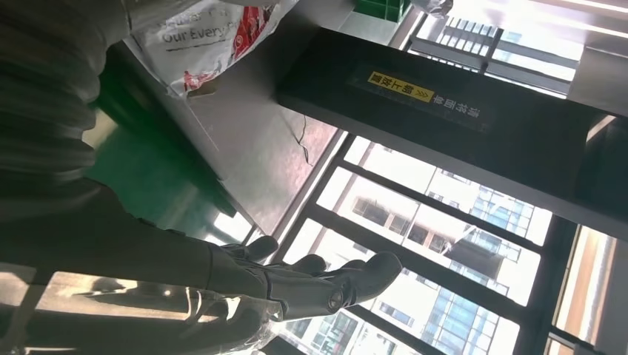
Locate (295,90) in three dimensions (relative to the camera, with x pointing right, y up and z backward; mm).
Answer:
(-22, 115, -401)

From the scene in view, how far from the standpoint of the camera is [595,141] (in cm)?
32.4

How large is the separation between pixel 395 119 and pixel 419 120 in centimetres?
2.7

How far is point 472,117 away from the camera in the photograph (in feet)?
1.169

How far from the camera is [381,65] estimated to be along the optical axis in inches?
16.04

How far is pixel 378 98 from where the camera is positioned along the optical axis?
38.7 cm

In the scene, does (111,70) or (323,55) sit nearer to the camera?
(111,70)

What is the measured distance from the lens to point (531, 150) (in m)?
0.329

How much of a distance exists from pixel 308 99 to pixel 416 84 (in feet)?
0.438

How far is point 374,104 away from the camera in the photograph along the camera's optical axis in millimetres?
385

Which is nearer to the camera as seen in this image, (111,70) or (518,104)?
(111,70)

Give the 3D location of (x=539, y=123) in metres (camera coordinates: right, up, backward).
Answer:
(0.245, 0.063, -0.341)

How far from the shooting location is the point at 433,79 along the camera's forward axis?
387 millimetres

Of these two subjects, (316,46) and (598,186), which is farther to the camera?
(316,46)

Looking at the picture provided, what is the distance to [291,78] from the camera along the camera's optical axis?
40.7 centimetres

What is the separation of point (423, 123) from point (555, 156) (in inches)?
5.28

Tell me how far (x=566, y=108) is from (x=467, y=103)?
0.101 m
